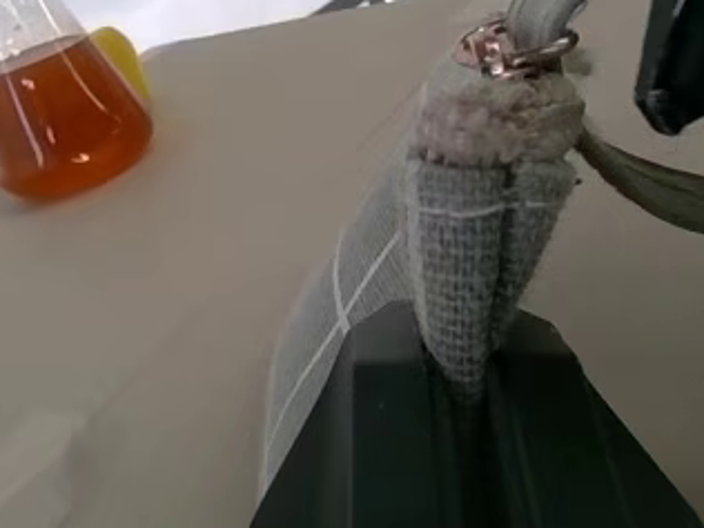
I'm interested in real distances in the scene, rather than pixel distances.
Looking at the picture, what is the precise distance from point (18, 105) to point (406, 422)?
551 mm

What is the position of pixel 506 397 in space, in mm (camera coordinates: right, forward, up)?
(12, 71, -11)

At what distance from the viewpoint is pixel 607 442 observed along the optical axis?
67mm

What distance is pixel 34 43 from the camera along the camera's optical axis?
21.78 inches

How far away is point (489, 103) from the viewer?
0.069 metres

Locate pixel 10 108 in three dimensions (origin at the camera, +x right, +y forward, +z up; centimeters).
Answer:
(-21.9, 56.4, 10.0)

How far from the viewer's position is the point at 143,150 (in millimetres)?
605

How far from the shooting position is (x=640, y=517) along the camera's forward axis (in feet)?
0.207

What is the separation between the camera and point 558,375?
7.3 cm

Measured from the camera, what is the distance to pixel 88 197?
567 mm

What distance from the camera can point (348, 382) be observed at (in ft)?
0.235

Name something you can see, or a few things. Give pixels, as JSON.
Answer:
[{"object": "small copper ring", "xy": [500, 50]}]

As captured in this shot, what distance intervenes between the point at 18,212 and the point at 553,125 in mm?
574

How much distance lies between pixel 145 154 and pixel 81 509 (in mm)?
369
